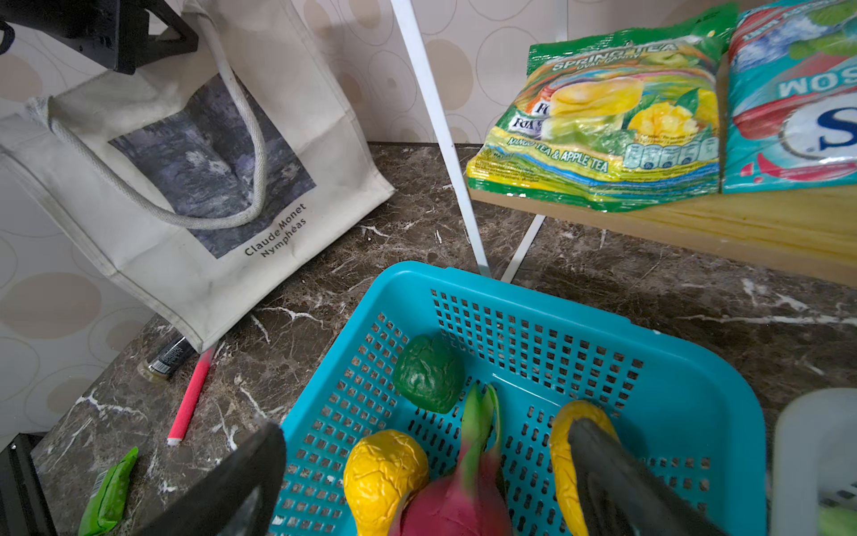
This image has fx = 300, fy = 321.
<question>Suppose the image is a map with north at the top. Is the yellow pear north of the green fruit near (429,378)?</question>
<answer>no</answer>
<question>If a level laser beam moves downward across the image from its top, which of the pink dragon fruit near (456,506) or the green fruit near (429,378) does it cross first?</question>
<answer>the green fruit</answer>
